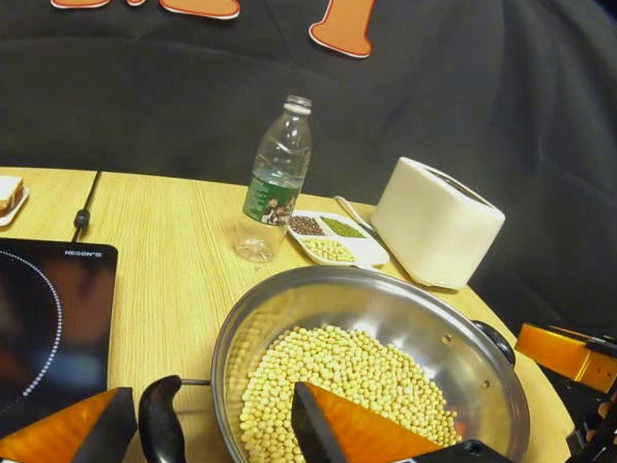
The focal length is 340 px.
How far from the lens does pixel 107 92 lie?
49.2 centimetres

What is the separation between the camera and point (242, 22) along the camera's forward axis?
1.706 feet

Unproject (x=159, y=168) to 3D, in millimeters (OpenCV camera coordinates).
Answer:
(-300, -154, 625)

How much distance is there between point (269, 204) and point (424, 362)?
0.864 ft

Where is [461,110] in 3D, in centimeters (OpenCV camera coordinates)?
(38.3, -31.3, 67.5)

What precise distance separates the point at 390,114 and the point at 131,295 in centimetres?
65.0

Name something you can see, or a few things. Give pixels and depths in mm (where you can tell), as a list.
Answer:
- water bottle (278, 178)
- plate (13, 210): 308 mm
- steel pot (372, 299): 336 mm
- black cable (83, 213)
- white toaster (436, 224): 457 mm

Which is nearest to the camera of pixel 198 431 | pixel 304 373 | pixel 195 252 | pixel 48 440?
pixel 48 440

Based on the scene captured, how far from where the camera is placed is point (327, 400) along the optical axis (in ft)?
0.439

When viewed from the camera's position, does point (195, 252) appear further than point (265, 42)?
No

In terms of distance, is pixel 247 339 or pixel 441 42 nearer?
pixel 247 339

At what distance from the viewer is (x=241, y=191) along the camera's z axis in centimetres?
64.6

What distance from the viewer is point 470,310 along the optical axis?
19.26 inches

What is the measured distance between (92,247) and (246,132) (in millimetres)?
477

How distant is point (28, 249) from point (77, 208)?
0.200m

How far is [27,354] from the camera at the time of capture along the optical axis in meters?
0.133

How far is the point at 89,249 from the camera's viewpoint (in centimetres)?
25.2

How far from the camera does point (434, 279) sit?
48.3cm
